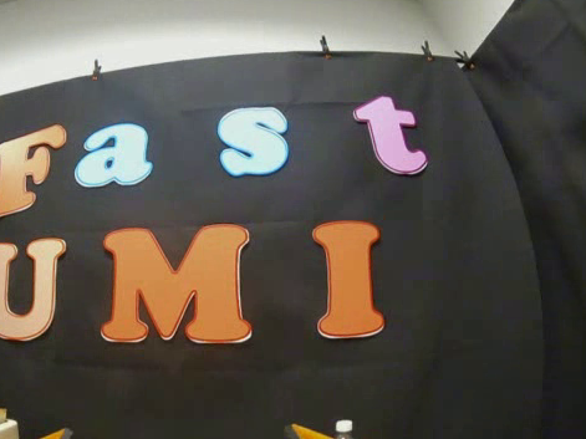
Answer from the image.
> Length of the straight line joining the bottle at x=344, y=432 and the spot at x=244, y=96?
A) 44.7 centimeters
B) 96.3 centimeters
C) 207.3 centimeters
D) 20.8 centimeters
B) 96.3 centimeters
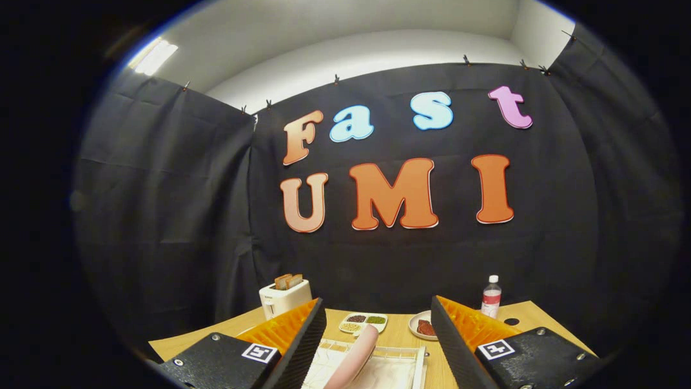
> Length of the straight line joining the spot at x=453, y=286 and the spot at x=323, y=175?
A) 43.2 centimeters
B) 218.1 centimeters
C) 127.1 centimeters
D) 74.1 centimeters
D) 74.1 centimeters
